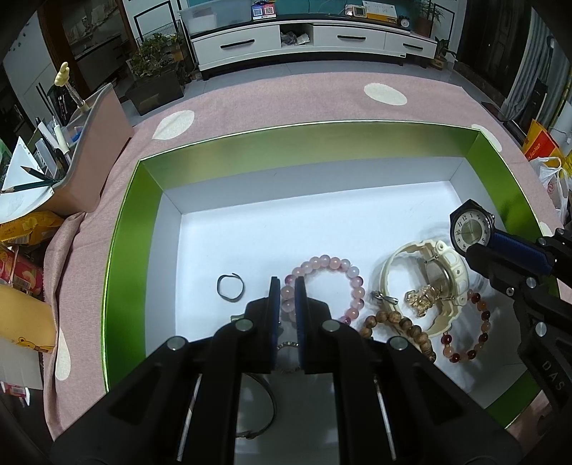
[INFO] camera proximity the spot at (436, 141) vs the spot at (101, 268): The spot at (436, 141).
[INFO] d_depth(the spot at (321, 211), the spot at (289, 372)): 5.5 cm.
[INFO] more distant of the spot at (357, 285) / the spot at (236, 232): The spot at (236, 232).
